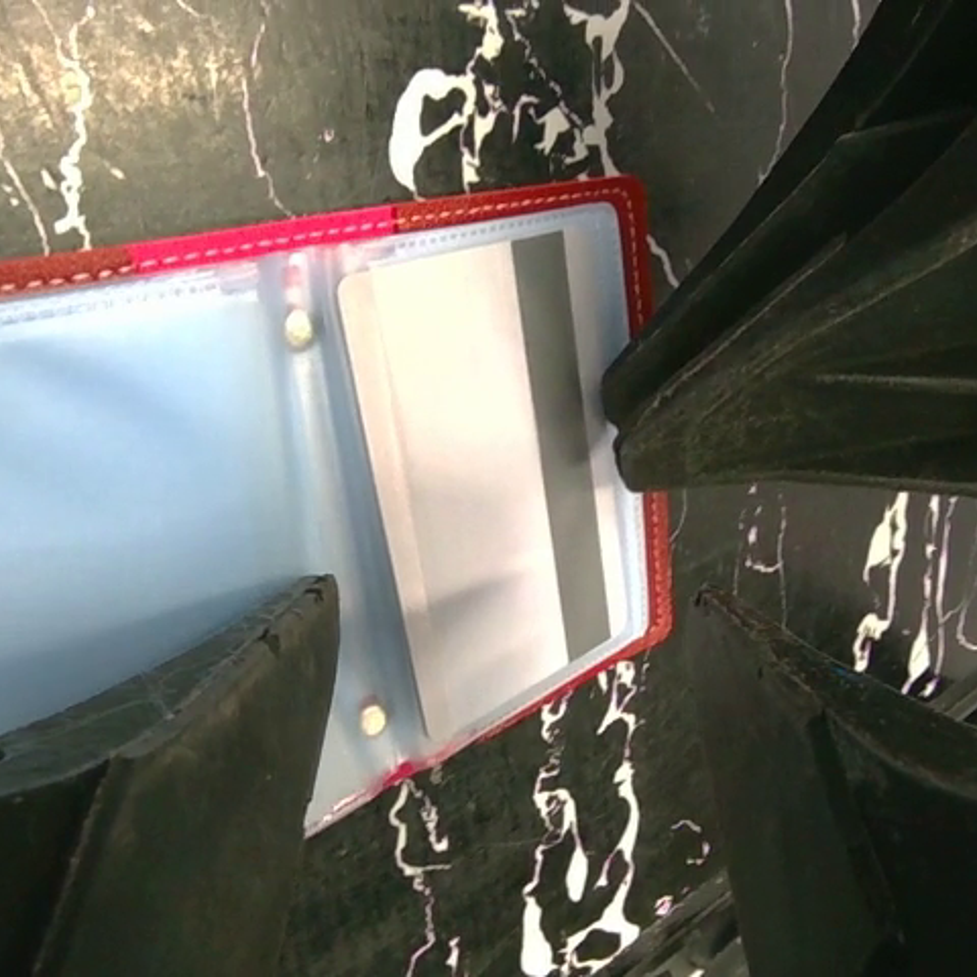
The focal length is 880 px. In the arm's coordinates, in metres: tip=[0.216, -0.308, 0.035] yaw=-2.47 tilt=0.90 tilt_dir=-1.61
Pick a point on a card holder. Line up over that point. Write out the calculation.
Card holder: at (60, 467)
Spot straight below the gripper: (453, 577)
Offset right in the picture ≈ -0.062 m
Offset up in the picture ≈ 0.029 m
Picture right, in the arm's axes = (cos(yaw), sin(yaw)) = (cos(-2.47), sin(-2.47)) = (-0.783, -0.622)
Picture up, in the arm's axes = (-sin(yaw), cos(yaw)) = (0.622, -0.783)
Move = offset right × picture right + offset up × picture up = -0.062 × (-0.783, -0.622) + 0.029 × (0.622, -0.783) = (0.067, 0.016) m
Goal = tip + move = (0.216, -0.308) + (0.067, 0.016) = (0.283, -0.292) m
Distance to move = √(0.067² + 0.016²) = 0.069 m
Lined up before moving (within 0.02 m)? 0.069 ≥ 0.02, so no
